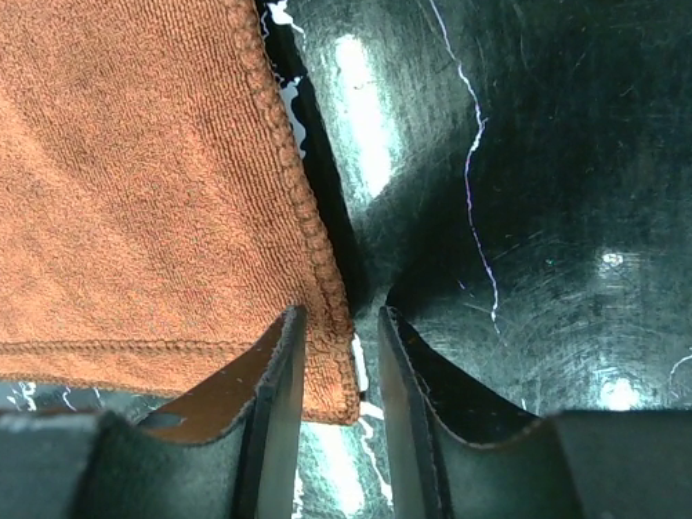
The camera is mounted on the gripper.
Q: From the camera's point of view, which is nearer: the point at (419, 504) or the point at (232, 32)?
A: the point at (419, 504)
Q: Please tell me the depth of the point at (357, 471) as seen from the camera.
A: approx. 19.2 centimetres
Q: Which is nearest the camera out of the point at (159, 460) and the point at (49, 249)?
A: the point at (159, 460)
Q: From this vantage point, how far off is the point at (2, 133)?
A: approx. 16.4 centimetres
